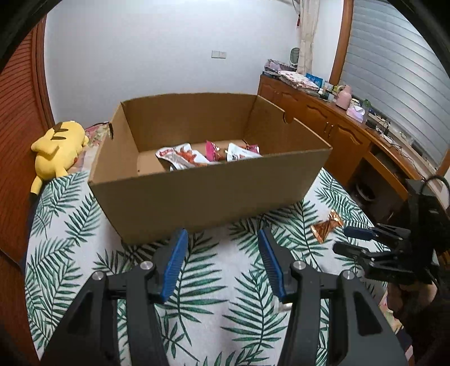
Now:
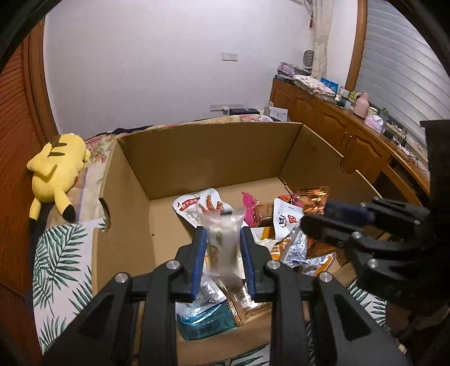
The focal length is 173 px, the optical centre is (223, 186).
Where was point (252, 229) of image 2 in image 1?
[211, 162]
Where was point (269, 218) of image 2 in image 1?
[225, 156]
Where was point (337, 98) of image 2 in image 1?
[320, 92]
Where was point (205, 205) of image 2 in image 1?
[179, 151]
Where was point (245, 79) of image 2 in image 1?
[234, 76]
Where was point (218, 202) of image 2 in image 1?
[189, 149]
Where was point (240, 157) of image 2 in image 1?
[207, 119]
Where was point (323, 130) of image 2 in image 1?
[307, 121]
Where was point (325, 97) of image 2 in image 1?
[308, 91]
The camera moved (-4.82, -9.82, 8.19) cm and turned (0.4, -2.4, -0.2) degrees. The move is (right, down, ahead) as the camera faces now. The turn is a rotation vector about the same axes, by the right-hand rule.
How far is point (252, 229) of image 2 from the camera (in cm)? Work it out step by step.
Same point in image 1: (211, 162)
Lens distortion: small
Corrected for the turn = (211, 162) rotated by (-0.4, 2.4, 0.2) degrees = (218, 163)
Parallax in y = 163 - 229 = -66 px
Pixels from centre = 163 - 186 = -23 px
Depth = (focal length * move down - pixels from centre * move ahead) / parallax = (173 * (-9.82) - (-23) * 8.19) / (-66) = (-1698.86 - (-188.37)) / (-66) = -1510.49 / (-66) = 22.9 cm
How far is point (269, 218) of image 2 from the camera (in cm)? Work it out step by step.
Same point in image 1: (225, 156)
Lens distortion: small
Corrected for the turn = (225, 156) rotated by (-0.4, 2.4, 0.2) degrees = (232, 157)
Parallax in y = 157 - 218 = -61 px
Pixels from centre = 157 - 186 = -29 px
Depth = (focal length * move down - pixels from centre * move ahead) / parallax = (173 * (-9.82) - (-29) * 8.19) / (-61) = (-1698.86 - (-237.51)) / (-61) = -1461.35 / (-61) = 24.0 cm
